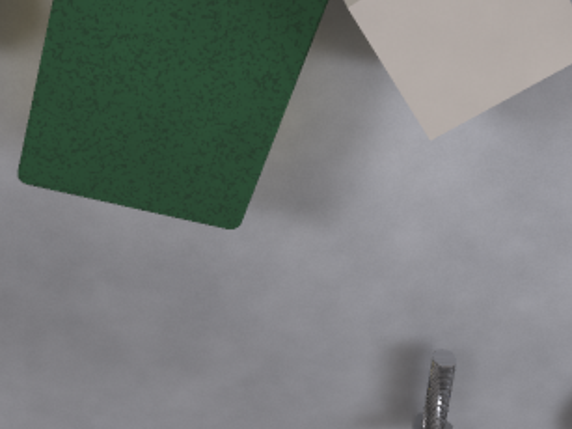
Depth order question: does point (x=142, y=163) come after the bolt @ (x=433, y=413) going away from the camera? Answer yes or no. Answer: no
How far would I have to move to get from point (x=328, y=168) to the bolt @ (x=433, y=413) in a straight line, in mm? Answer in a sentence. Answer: The 3D distance between point (x=328, y=168) and the bolt @ (x=433, y=413) comes to 128 mm.
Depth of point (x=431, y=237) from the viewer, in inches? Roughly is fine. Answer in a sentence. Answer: The range from the camera to point (x=431, y=237) is 12 in.
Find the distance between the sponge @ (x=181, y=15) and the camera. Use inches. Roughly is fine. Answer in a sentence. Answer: The sponge @ (x=181, y=15) sits 8 in from the camera.
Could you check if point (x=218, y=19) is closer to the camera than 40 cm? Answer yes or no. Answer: yes
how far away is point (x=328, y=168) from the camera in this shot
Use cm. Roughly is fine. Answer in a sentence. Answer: In this image, the depth of point (x=328, y=168) is roughly 28 cm.
